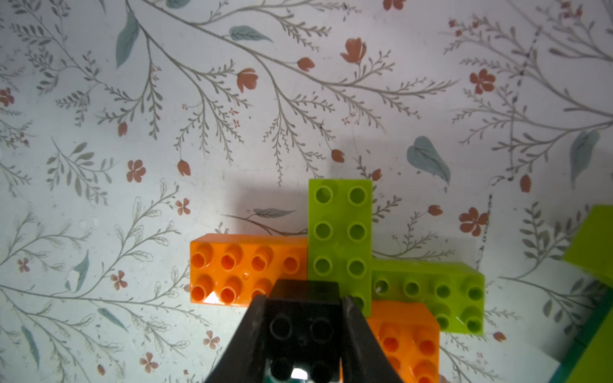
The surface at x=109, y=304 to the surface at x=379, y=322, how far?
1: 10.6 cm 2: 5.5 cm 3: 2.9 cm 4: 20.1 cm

4

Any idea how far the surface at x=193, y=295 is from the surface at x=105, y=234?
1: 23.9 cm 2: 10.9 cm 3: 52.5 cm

2

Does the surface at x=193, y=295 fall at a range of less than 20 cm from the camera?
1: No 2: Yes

2

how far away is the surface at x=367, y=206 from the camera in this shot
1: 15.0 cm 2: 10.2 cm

2

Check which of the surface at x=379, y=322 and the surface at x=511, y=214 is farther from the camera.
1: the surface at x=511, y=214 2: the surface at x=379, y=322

1

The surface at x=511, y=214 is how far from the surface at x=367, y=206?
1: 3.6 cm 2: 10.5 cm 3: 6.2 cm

2

